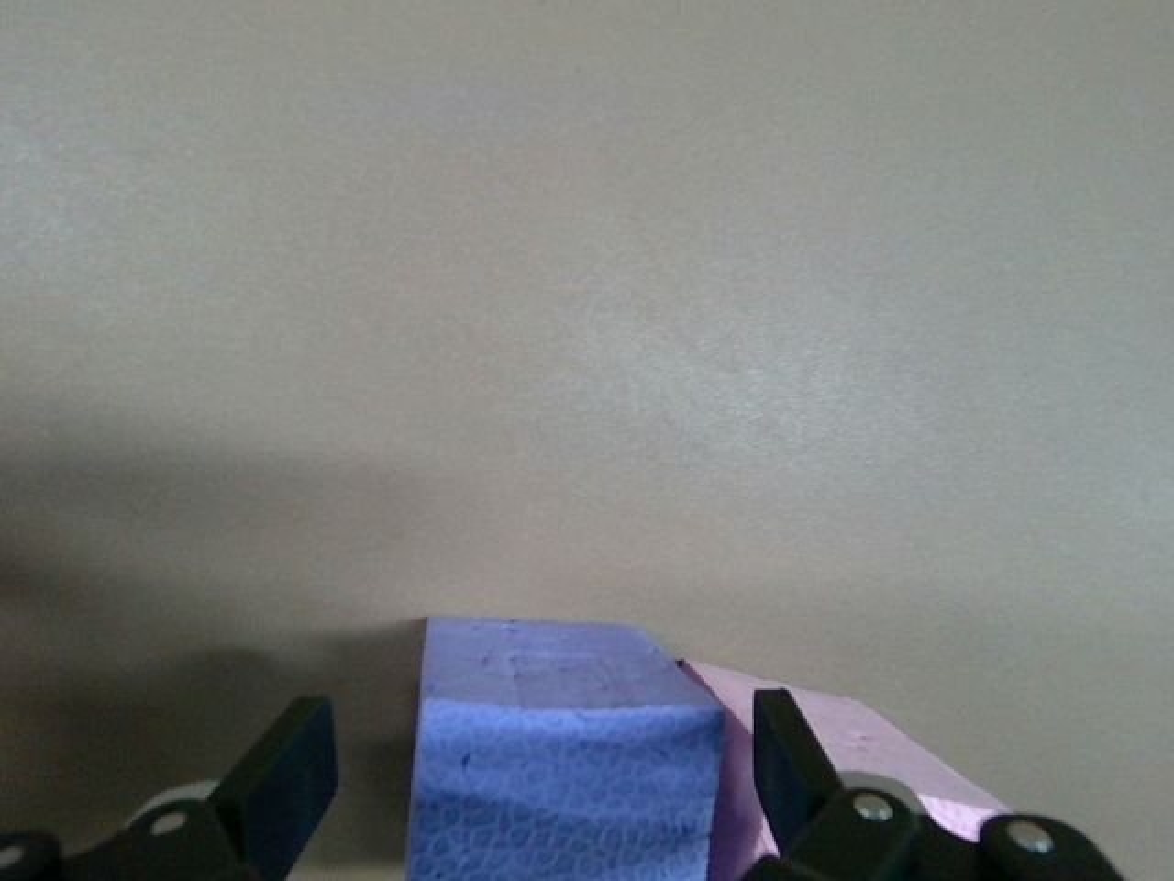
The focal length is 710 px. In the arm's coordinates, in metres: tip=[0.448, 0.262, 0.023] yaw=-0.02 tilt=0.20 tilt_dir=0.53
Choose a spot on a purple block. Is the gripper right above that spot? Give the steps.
Purple block: at (560, 771)
Going straight down, the gripper lands at: (544, 701)
Error right in the image ≈ -0.001 m
Error up in the image ≈ -0.002 m
Image right, in the arm's axes = (cos(yaw), sin(yaw)) = (cos(-0.02), sin(-0.02)) = (1.000, -0.020)
Image up, in the arm's axes = (-sin(yaw), cos(yaw)) = (0.020, 1.000)
Move = error right × image right + error up × image up = -0.001 × (1.000, -0.020) + (-0.002) × (0.020, 1.000) = (-0.001, -0.002) m
Goal = tip + move = (0.448, 0.262) + (-0.001, -0.002) = (0.447, 0.260) m
Length of the move = √((-0.001)² + (-0.002)²) = 0.002 m
Lined up (within 0.02 m)? 0.002 < 0.02, so yes
